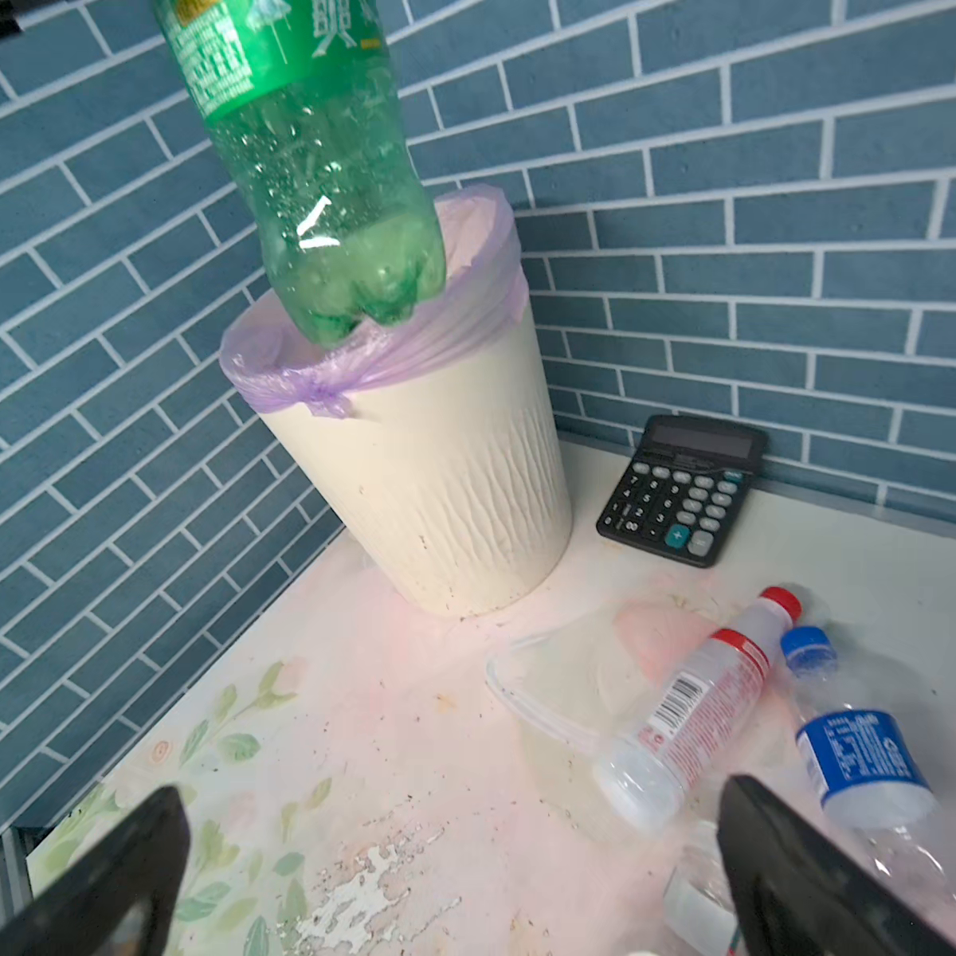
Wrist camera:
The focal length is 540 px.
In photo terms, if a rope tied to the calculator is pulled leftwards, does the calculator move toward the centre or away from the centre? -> toward the centre
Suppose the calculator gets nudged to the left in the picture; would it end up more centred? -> yes
